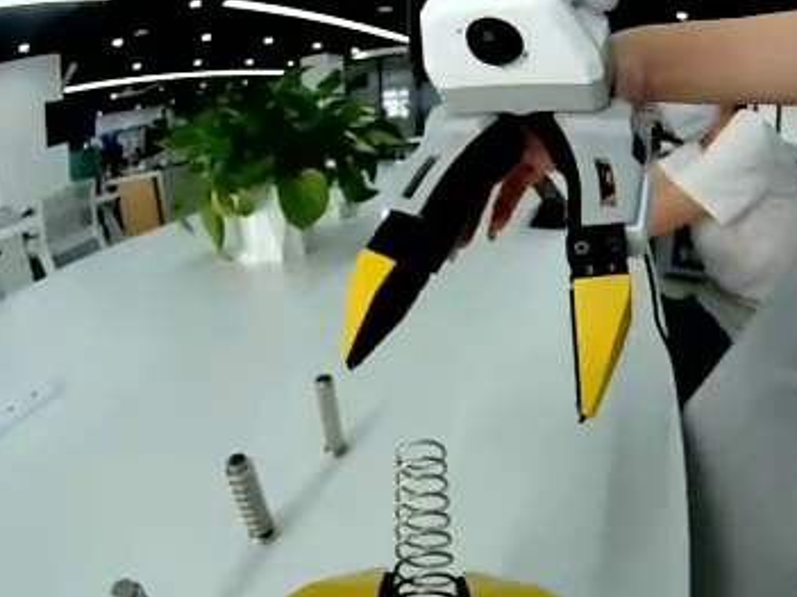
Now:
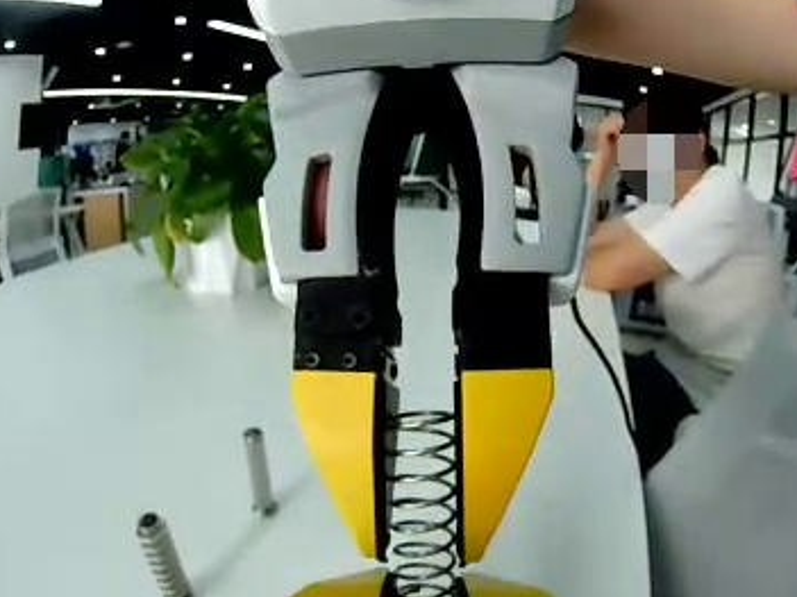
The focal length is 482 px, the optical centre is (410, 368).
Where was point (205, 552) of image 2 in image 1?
[283, 491]
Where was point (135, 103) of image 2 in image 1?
[158, 88]
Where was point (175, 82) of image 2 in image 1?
[197, 63]
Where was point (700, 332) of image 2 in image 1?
[736, 274]
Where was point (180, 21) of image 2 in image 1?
[195, 4]
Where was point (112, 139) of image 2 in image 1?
[139, 125]
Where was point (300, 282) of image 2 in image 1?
moved
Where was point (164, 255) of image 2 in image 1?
[213, 230]
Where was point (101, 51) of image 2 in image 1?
[118, 42]
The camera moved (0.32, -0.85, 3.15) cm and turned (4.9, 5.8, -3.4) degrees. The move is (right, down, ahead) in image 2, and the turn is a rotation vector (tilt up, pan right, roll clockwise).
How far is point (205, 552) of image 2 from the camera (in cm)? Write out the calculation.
Match in image 1: (283, 491)
Lens distortion: too large to triangulate
Depth ~ 23.9 cm
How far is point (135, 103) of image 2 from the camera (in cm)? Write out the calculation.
Match in image 1: (158, 88)
Lens distortion: too large to triangulate
Depth ~ 469.4 cm
